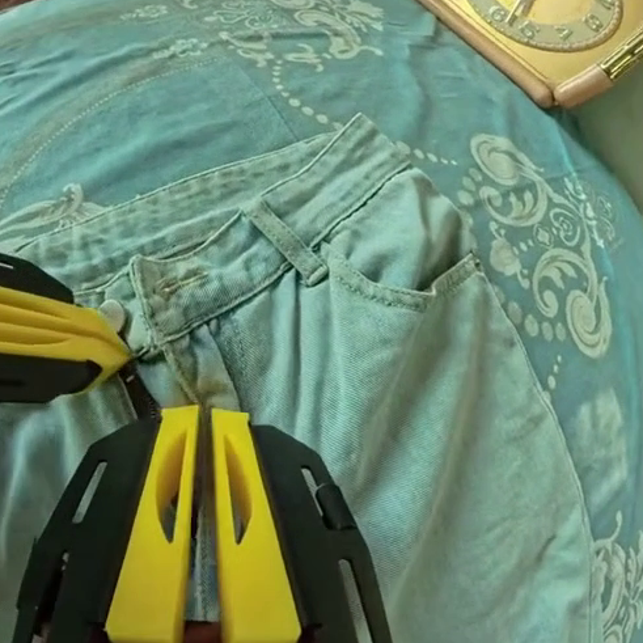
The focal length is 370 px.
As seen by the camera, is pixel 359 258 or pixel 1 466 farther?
pixel 359 258

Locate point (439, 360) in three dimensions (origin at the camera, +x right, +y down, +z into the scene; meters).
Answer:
(0.080, 0.023, 0.246)

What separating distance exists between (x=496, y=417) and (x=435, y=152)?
0.847 ft

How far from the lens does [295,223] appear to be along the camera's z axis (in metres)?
0.259

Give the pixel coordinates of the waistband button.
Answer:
(109, 313)

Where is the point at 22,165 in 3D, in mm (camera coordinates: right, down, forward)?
(-234, -154, 234)

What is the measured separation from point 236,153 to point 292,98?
10.4 centimetres

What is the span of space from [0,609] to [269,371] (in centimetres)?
22.4

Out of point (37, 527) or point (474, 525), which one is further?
point (474, 525)

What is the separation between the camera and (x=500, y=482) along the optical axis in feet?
0.802

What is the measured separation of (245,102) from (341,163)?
0.388ft

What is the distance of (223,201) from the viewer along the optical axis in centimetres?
26.2

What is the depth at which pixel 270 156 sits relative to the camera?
293mm

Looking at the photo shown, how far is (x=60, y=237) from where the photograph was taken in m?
0.212

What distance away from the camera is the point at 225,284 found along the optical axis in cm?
22.7

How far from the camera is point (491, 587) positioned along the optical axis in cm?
21.7

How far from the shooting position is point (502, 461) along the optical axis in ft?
0.820

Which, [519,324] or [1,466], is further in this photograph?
[519,324]
